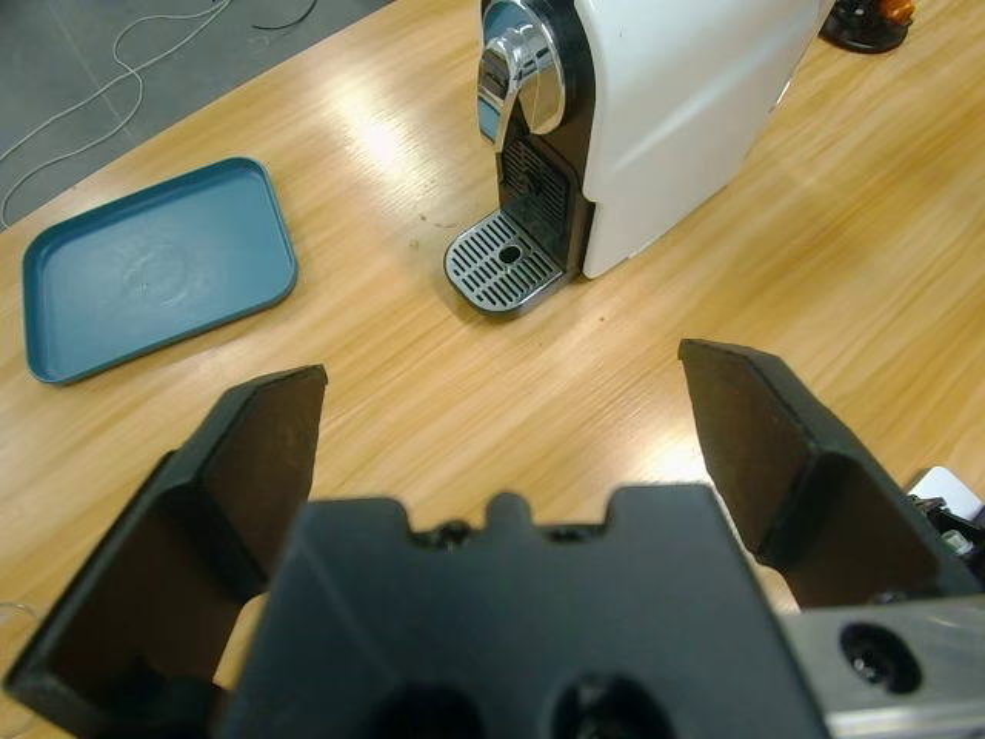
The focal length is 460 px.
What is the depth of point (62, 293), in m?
0.407
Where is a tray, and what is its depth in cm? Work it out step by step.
Location: (154, 287)
Edges: (23, 319), (282, 218)
Apparent span = √((282 - 23)² + (319 - 218)²) = 278 px
Real span ≈ 24.3 cm
Depth = focal length · real span / apparent span = 460 · 24.3 / 278 = 40.2 cm
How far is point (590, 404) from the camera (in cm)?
35.7
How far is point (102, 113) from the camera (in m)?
1.545
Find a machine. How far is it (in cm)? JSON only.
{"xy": [677, 110], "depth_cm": 26.6}
